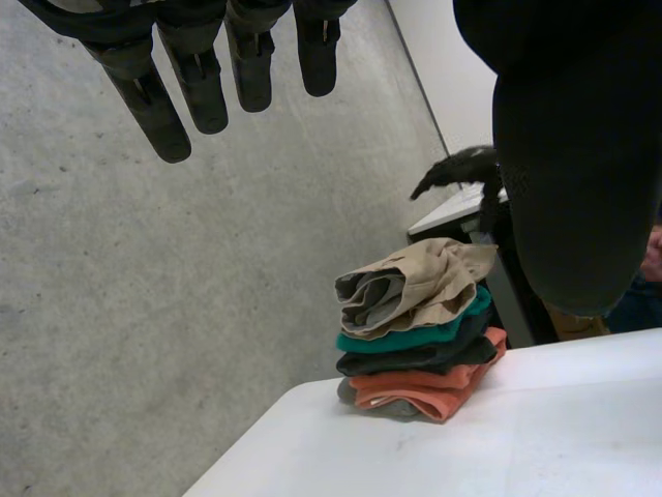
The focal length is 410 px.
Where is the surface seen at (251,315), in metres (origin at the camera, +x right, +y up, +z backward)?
(-0.186, -0.146, -0.941)

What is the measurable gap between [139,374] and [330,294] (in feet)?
2.012

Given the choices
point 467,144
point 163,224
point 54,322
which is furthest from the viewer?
point 467,144

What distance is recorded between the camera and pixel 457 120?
253.9cm

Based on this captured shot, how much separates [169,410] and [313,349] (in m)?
0.433

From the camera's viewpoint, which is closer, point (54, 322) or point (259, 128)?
point (54, 322)

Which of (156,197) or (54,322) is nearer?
(54,322)

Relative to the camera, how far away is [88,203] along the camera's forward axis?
71.2 cm

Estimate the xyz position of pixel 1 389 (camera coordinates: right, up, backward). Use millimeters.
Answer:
(-449, -187, -547)

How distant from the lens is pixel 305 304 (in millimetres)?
1103

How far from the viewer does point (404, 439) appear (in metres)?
0.576

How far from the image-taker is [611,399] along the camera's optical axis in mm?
484

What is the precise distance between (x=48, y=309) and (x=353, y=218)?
0.994 metres

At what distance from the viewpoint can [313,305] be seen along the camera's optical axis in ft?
3.707

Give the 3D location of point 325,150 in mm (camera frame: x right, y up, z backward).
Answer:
(-24, 356, -1425)

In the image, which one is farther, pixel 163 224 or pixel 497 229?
pixel 497 229

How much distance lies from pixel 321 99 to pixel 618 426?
135.1 cm

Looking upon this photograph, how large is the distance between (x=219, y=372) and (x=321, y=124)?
957 millimetres

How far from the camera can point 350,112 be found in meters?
1.679

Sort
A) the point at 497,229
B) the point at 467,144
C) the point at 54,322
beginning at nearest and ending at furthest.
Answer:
the point at 54,322
the point at 497,229
the point at 467,144

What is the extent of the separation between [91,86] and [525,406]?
928 millimetres

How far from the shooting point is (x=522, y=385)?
58.3 centimetres

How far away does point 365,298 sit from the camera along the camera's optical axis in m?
0.620
